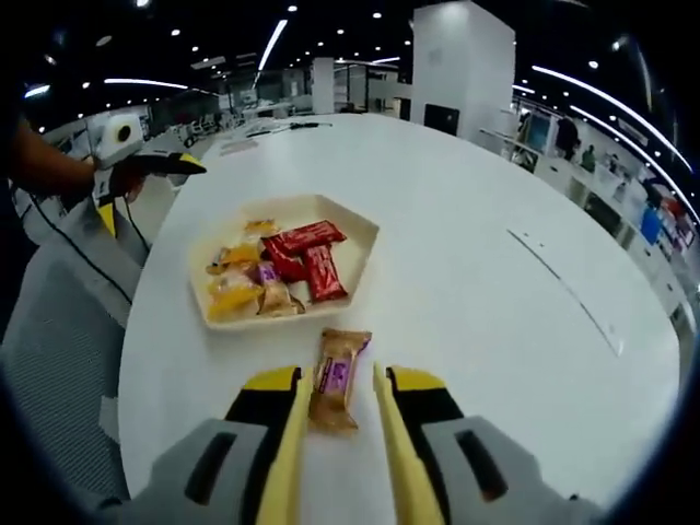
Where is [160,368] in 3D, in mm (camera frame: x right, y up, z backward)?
(-179, -96, -152)

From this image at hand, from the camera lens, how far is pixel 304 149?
63.3 centimetres

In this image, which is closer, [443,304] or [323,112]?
[443,304]

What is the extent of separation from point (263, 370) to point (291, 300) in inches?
2.60

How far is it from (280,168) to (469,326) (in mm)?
507

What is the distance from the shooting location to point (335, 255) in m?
0.26

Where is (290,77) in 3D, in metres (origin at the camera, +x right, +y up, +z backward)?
(-1.494, 5.163, -4.462)

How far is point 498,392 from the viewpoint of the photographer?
0.14m

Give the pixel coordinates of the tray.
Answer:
(361, 257)

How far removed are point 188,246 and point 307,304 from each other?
0.23 metres

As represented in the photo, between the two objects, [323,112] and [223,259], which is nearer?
[223,259]

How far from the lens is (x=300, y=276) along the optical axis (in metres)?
0.22

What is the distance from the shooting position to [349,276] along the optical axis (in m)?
0.23

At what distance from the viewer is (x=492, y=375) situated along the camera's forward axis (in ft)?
0.51

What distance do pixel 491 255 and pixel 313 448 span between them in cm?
30.3

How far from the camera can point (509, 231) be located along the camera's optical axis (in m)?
0.32

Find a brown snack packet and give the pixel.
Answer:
(337, 377)

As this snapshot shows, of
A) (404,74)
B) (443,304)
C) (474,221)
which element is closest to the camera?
(443,304)

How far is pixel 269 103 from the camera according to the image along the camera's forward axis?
169.33 inches
